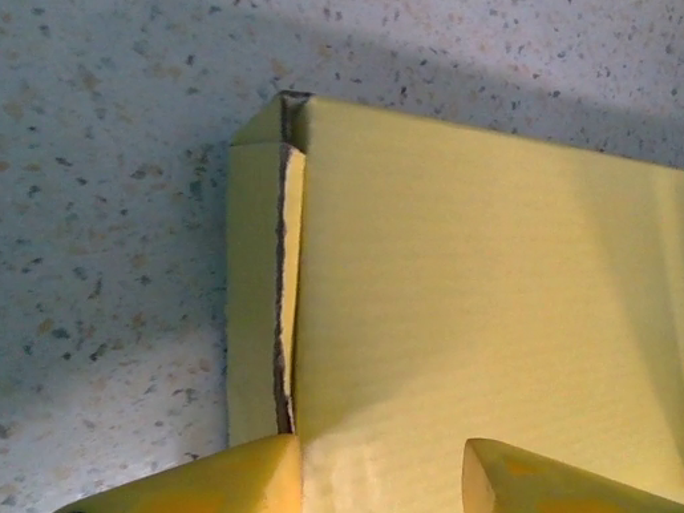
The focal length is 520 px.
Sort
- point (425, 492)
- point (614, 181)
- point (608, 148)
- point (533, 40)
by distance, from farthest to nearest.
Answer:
point (608, 148) > point (533, 40) > point (614, 181) > point (425, 492)

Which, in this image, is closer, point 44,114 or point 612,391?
point 44,114

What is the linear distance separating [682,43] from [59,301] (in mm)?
244

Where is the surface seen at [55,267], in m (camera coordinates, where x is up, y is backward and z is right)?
(-0.002, -0.105, -0.056)

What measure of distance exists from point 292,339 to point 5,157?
6.3cm

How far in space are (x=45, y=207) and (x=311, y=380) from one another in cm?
6.1

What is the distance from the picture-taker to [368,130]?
98 mm

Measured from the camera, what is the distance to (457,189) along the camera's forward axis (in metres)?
0.111

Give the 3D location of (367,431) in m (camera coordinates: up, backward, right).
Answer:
(-0.035, -0.102, 0.005)

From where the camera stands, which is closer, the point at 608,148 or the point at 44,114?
the point at 44,114

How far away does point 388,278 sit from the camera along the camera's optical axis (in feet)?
0.337

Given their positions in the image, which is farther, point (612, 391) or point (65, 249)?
point (612, 391)

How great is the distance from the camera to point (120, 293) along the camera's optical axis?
11.1cm

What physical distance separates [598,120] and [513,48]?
0.165 ft

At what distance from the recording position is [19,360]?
0.103 m

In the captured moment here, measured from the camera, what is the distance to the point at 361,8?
132 mm

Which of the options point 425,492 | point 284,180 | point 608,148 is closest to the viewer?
point 284,180

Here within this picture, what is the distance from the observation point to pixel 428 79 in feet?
0.477

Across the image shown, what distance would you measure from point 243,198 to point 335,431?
0.162ft

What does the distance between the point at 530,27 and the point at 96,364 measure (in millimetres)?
156

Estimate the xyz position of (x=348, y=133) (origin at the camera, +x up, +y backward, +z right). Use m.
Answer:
(0.022, -0.096, 0.001)

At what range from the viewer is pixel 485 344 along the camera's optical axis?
119 millimetres

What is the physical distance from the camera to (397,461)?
0.106 meters
